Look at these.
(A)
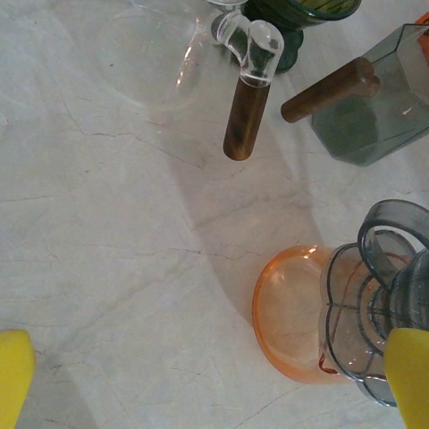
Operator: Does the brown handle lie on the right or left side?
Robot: right
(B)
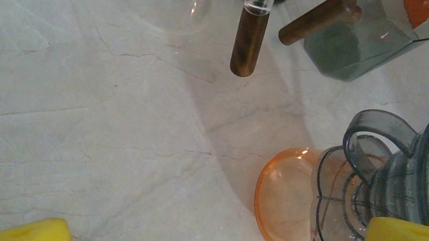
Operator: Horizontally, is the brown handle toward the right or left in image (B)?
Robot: right
